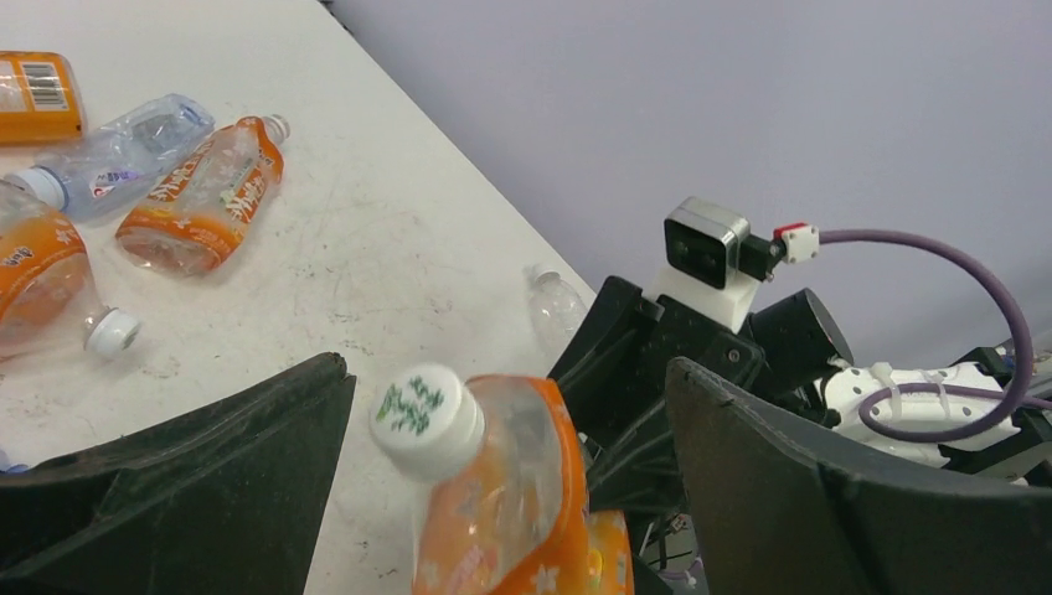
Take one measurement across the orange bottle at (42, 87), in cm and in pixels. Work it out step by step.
Physical span ≈ 6.5 cm
Edges: (42, 52), (42, 143)
Span in pixels = 143 − 52 = 91 px
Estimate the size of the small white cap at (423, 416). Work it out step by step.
Physical span ≈ 3.3 cm
Edges: (393, 381), (466, 468)
Span in pixels = √((466 − 393)² + (468 − 381)²) = 114 px
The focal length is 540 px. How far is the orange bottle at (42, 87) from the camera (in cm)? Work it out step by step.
Distance from the camera = focal length × physical span / span in pixels = 540 × 6.5 / 91 = 38.6 cm
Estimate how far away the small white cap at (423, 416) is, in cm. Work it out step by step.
Distance from the camera = focal length × physical span / span in pixels = 540 × 3.3 / 114 = 15.6 cm
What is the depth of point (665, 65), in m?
0.666
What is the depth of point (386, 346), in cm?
51.3
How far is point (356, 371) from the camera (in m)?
0.478
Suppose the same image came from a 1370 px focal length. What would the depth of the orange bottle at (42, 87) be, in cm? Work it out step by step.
Distance from the camera = focal length × physical span / span in pixels = 1370 × 6.5 / 91 = 97.9 cm
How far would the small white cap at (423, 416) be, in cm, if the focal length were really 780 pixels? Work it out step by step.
Distance from the camera = focal length × physical span / span in pixels = 780 × 3.3 / 114 = 22.6 cm
